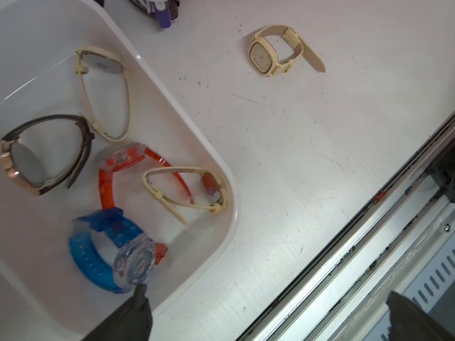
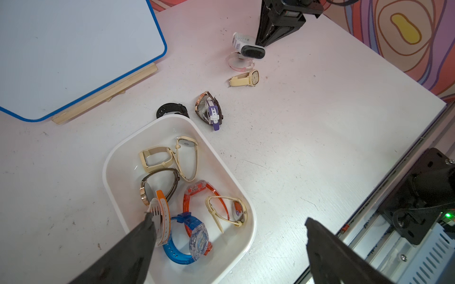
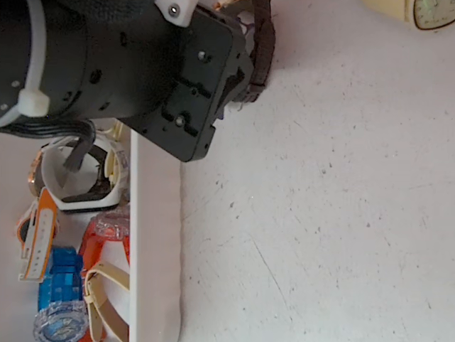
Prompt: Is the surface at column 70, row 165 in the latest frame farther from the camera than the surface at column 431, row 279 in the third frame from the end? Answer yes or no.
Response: yes

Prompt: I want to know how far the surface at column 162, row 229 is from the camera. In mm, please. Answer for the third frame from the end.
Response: around 265mm

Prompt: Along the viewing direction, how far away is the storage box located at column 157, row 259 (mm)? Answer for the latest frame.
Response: around 351mm

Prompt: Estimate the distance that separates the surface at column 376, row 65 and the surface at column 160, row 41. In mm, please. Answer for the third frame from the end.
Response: around 257mm

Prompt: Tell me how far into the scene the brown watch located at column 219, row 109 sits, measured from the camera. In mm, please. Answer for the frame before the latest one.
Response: around 345mm

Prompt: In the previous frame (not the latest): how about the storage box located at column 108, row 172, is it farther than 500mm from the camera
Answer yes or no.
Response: no

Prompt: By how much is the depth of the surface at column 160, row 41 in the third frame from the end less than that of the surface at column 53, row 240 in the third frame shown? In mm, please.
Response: 160mm

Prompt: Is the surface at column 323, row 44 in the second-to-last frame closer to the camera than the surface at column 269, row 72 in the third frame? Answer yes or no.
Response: no

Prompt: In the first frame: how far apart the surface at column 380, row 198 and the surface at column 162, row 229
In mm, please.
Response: around 249mm

